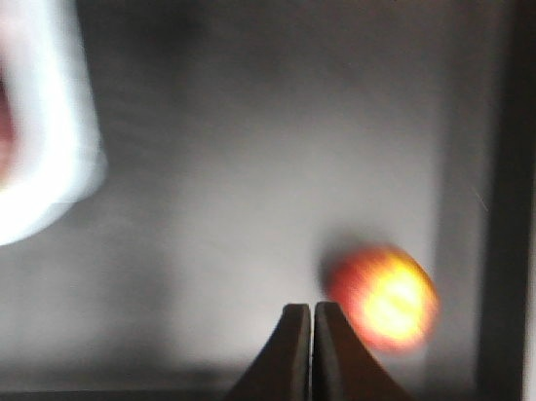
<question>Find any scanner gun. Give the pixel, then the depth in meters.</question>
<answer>I can't see the scanner gun here.</answer>
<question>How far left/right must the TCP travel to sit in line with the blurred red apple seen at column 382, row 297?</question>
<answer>Right 0.048 meters.</answer>
